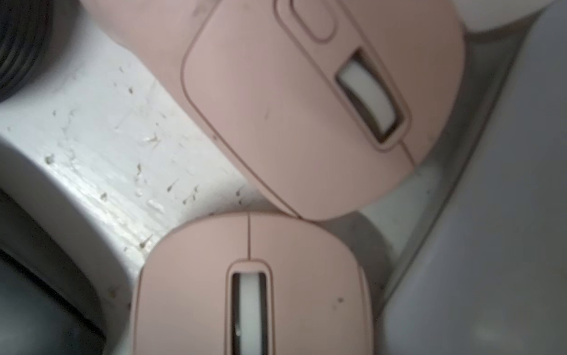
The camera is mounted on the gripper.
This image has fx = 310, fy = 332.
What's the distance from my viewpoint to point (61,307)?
72 millimetres

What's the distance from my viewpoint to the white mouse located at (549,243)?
75 millimetres

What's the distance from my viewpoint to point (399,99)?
67 millimetres

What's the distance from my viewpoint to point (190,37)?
56 millimetres

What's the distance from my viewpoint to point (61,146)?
85 millimetres

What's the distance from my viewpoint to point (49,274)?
72 millimetres

